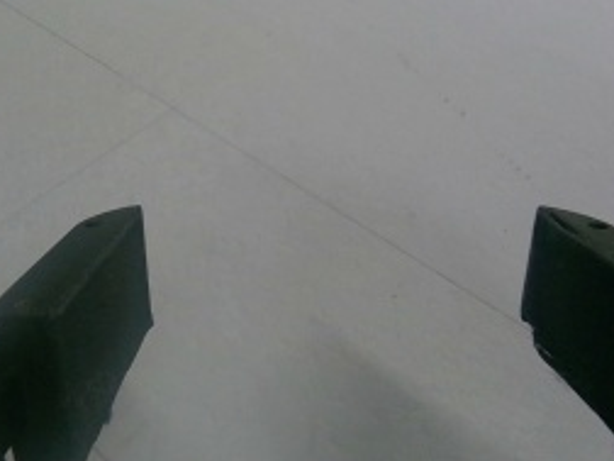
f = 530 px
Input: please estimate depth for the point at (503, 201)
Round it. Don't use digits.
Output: Seven inches.
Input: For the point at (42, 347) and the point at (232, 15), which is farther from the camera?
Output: The point at (232, 15).
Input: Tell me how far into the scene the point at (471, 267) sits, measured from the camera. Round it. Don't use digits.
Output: Six inches.
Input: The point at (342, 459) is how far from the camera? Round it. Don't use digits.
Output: Five inches.
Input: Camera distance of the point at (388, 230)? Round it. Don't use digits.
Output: Seven inches.
